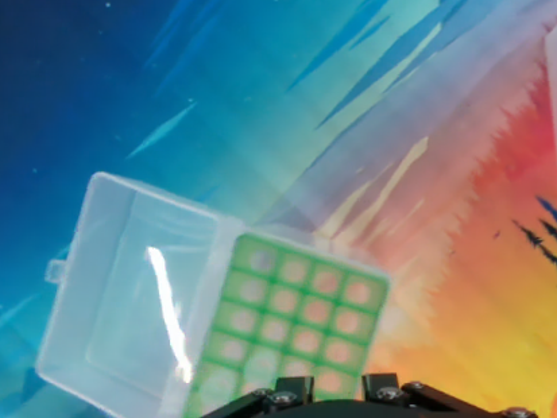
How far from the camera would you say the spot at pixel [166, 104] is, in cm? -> About 45.3 cm
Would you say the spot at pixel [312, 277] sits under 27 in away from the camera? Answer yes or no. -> Yes
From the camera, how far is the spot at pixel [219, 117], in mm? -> About 450 mm
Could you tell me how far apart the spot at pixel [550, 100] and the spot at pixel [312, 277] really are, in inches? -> About 9.4 in
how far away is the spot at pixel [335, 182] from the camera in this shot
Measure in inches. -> About 17.4 in
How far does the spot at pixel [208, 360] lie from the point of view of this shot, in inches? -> About 12.7 in
